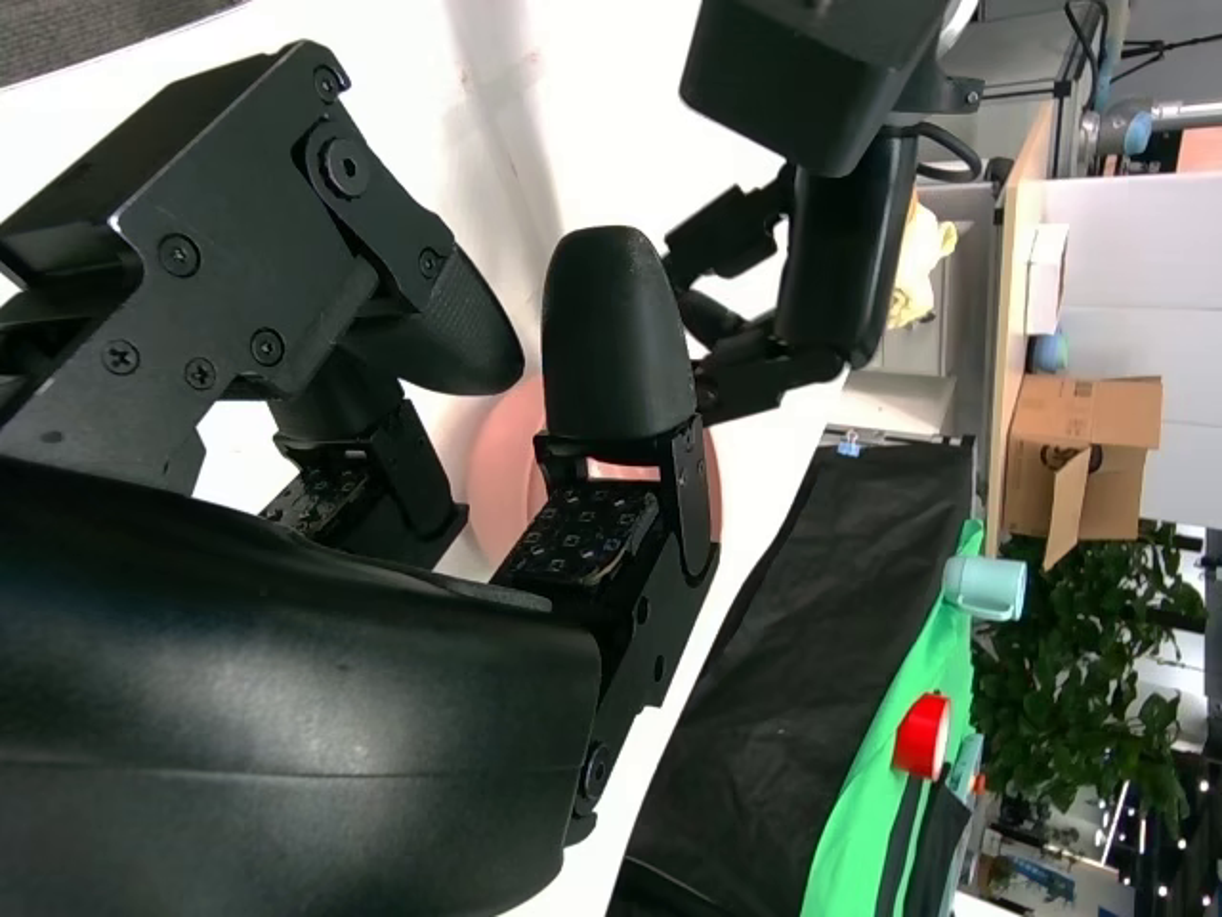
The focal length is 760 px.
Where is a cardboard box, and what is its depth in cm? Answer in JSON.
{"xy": [1083, 434], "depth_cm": 174.5}
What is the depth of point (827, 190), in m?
0.266
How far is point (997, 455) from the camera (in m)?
1.773
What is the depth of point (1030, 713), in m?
3.327
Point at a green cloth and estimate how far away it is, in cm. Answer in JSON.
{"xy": [846, 870], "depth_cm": 77.0}
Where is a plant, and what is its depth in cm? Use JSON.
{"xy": [1054, 673], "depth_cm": 337.1}
